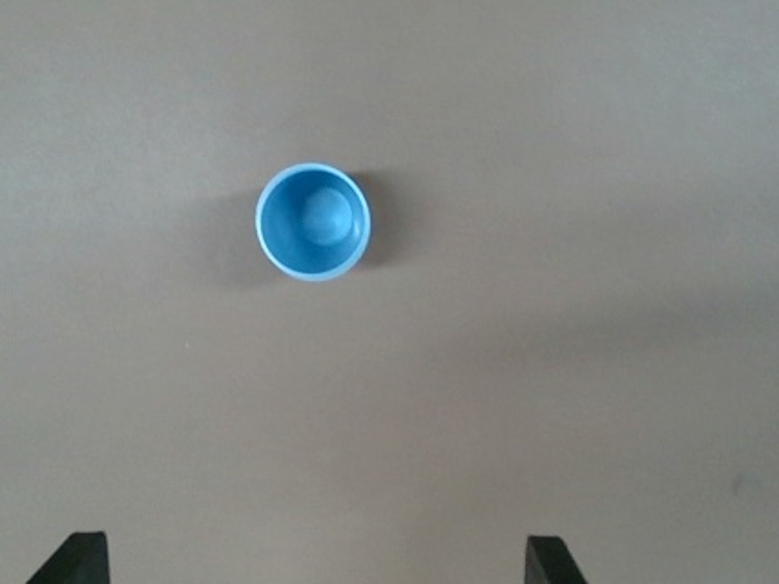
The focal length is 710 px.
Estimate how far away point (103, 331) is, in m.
0.604
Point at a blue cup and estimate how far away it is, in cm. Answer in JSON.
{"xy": [312, 216], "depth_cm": 58.3}
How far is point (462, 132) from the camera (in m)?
0.572
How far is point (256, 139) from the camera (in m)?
0.574
